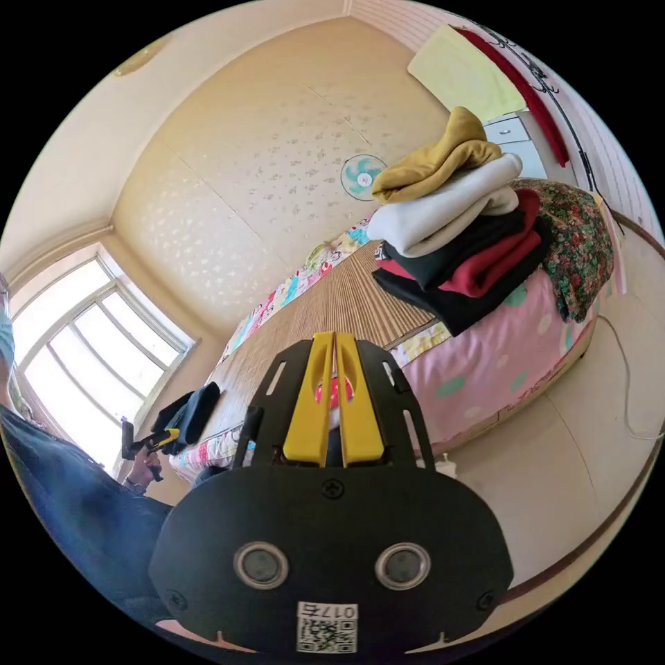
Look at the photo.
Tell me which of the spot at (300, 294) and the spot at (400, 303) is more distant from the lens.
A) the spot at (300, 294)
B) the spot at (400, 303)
A)
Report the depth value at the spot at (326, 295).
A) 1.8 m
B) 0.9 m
B)
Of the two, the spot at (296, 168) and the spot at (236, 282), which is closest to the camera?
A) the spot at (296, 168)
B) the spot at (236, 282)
A)
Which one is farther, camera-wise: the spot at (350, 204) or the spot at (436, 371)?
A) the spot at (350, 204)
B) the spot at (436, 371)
A)
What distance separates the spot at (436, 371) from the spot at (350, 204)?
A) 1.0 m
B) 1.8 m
B)
